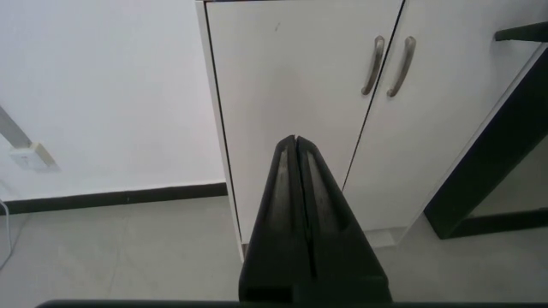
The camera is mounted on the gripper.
(1) Give a pixel on any handles, and its distance along the optical axis in mm.
Solution: <375, 66>, 377 mm
(2) How far would I have to move to get from pixel <512, 20> to pixel <416, 256> in a straight line?
Solution: 710 mm
